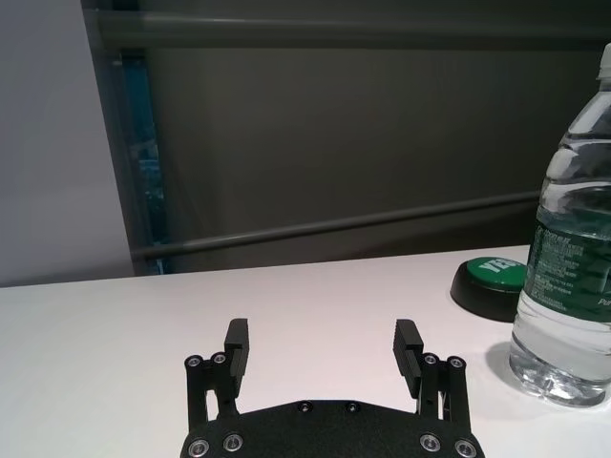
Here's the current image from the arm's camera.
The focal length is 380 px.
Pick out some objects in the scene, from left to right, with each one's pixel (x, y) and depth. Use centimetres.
green and black button: [490, 287], 36.2 cm
clear plastic water bottle: [560, 350], 25.3 cm

